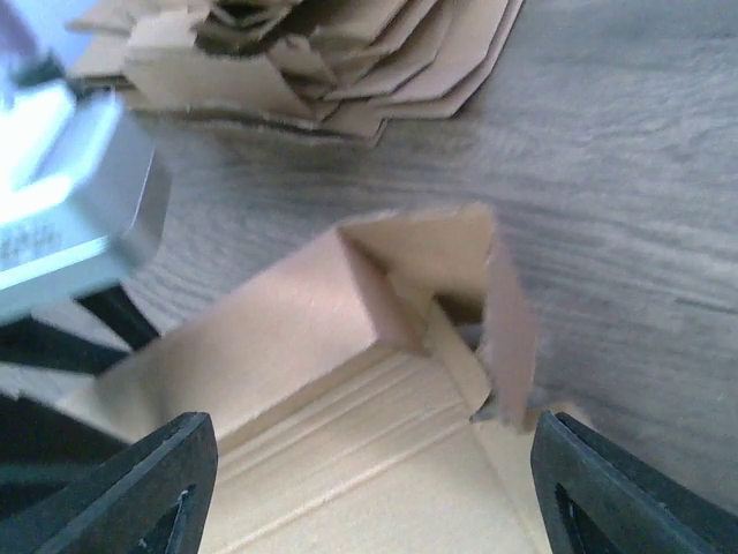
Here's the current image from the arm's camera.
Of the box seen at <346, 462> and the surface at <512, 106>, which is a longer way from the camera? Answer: surface at <512, 106>
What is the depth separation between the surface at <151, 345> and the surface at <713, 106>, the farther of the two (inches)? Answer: 2
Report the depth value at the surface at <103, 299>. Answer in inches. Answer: 6
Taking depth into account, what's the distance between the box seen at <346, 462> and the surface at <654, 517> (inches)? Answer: 7
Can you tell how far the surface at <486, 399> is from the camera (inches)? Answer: 8
